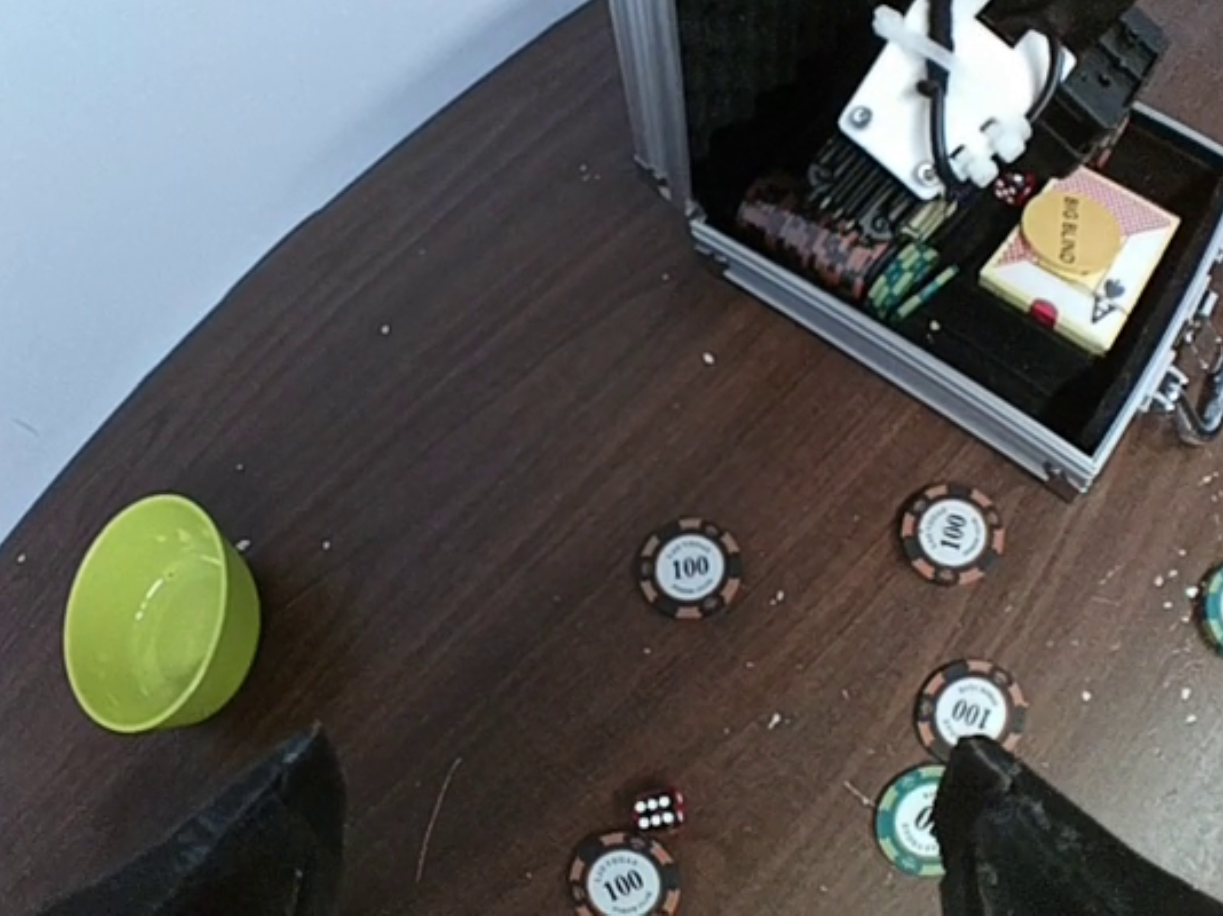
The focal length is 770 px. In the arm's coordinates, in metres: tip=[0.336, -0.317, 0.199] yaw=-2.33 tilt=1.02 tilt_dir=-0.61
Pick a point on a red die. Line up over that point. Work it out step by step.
Red die: pixel (658, 811)
Where the gripper would land: (763, 818)
Gap right in the image ~ -0.035 m
Gap up in the image ~ 0.003 m
Image right, in the arm's axes = (cos(yaw), sin(yaw)) = (cos(-2.33), sin(-2.33)) = (-0.688, -0.725)
Image up, in the arm's axes = (-sin(yaw), cos(yaw)) = (0.725, -0.688)
Move = gap right * image right + gap up * image up = -0.035 * (-0.688, -0.725) + 0.003 * (0.725, -0.688) = (0.026, 0.023) m
Target = tip + move = (0.336, -0.317) + (0.026, 0.023) = (0.362, -0.294) m
Length of the move = sqrt(0.026**2 + 0.023**2) = 0.035 m
Lined up before moving (within 0.02 m)? 0.035 >= 0.02, so no
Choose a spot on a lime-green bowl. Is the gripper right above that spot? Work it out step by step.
Lime-green bowl: pixel (159, 612)
Where the gripper would land: (763, 818)
Gap right in the image ~ -0.292 m
Gap up in the image ~ 0.080 m
Image right, in the arm's axes = (cos(yaw), sin(yaw)) = (cos(-2.33), sin(-2.33)) = (-0.688, -0.725)
Image up, in the arm's axes = (-sin(yaw), cos(yaw)) = (0.725, -0.688)
Move = gap right * image right + gap up * image up = -0.292 * (-0.688, -0.725) + 0.080 * (0.725, -0.688) = (0.259, 0.157) m
Target = tip + move = (0.336, -0.317) + (0.259, 0.157) = (0.595, -0.160) m
Length of the move = sqrt(0.259**2 + 0.157**2) = 0.303 m
Lined up (within 0.02 m)? 0.303 >= 0.02, so no
